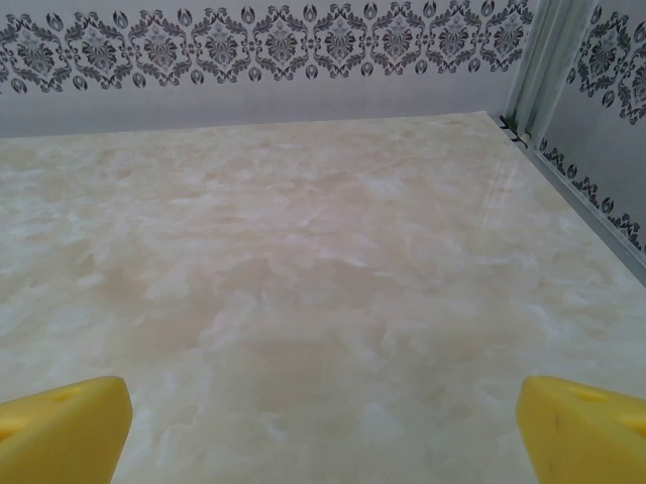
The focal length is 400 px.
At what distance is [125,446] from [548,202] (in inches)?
12.88

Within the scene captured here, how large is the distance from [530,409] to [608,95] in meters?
0.424

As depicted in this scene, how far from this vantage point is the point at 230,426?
0.603 ft

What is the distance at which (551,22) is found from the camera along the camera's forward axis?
423mm

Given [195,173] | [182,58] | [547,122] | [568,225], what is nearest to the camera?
[568,225]

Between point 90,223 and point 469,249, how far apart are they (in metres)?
0.272

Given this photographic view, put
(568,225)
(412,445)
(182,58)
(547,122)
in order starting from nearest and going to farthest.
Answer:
(412,445) → (568,225) → (182,58) → (547,122)

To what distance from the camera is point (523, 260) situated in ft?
0.873

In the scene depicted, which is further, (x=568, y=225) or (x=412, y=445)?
(x=568, y=225)

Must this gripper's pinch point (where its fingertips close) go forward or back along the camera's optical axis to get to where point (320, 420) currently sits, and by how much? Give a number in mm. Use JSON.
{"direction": "forward", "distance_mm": 93}

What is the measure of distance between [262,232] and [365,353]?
0.379ft

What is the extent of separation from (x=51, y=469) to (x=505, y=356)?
0.677 ft

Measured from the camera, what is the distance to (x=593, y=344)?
0.220 meters

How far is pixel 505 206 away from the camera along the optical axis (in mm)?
309

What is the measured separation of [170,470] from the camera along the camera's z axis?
170 mm

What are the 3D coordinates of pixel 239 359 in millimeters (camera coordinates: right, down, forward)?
(-44, 60, 209)

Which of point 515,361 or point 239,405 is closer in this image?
point 239,405

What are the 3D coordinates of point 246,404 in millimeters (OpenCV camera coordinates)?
(-37, 77, 191)

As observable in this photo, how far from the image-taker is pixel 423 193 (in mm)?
320

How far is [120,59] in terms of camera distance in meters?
0.424

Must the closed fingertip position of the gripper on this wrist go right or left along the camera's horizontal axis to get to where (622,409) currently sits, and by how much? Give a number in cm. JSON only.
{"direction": "right", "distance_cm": 5.4}

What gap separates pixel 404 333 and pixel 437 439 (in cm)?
5.8

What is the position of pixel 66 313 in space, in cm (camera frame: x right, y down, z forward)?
(-14.9, 3.9, 22.8)

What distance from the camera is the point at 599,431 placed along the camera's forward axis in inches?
2.65

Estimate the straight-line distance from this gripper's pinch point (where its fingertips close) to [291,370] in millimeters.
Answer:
117

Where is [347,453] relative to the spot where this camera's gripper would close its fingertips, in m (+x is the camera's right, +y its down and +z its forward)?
(0.010, 0.057, 0.083)

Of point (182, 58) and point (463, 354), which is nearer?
point (463, 354)
